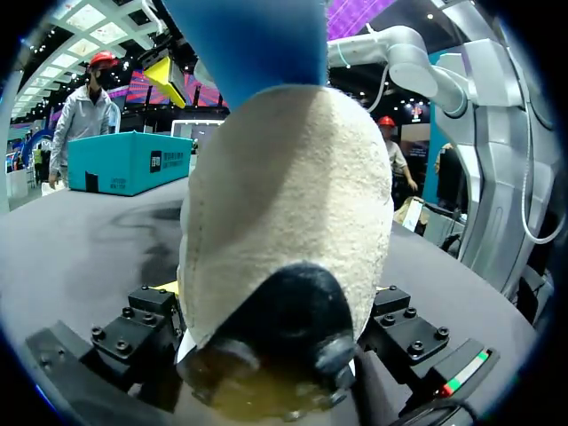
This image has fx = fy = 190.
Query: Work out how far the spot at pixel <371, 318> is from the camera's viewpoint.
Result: Estimated at 2.4 inches.
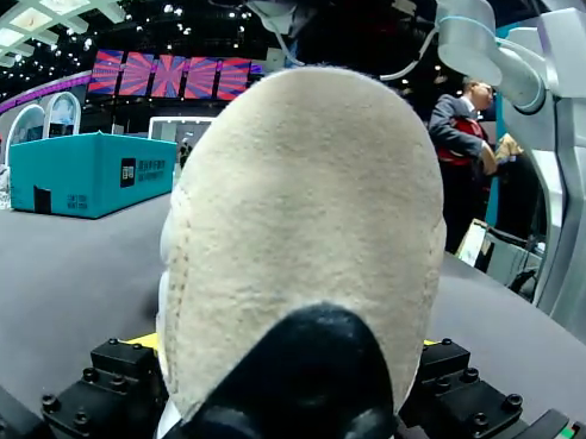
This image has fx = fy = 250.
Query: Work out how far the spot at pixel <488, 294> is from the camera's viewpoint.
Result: Estimated at 9.3 inches.
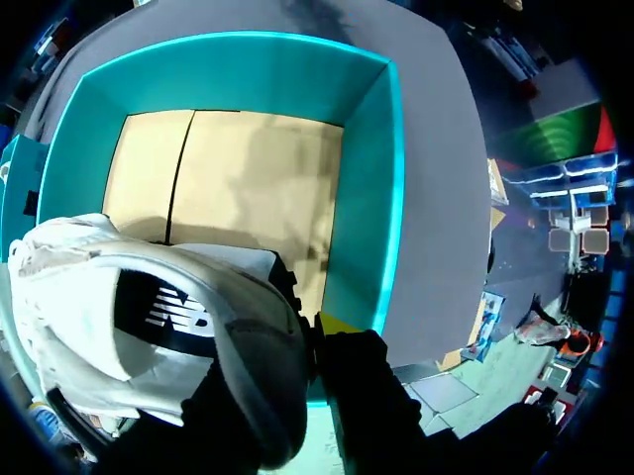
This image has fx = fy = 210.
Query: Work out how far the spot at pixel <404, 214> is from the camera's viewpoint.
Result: Estimated at 11.3 inches.
